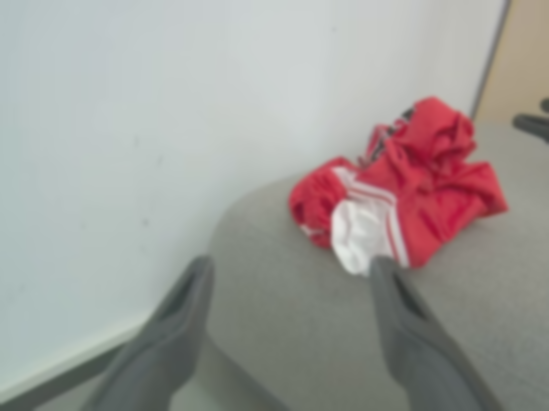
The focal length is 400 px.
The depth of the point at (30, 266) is 52.1cm.
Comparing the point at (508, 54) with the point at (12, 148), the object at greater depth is the point at (508, 54).
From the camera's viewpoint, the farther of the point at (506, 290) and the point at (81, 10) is the point at (81, 10).
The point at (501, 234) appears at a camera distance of 49.1cm.
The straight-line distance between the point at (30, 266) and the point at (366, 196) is 44.4cm.
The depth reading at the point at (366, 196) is 44.0cm.
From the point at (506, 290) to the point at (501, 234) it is 11.3cm.
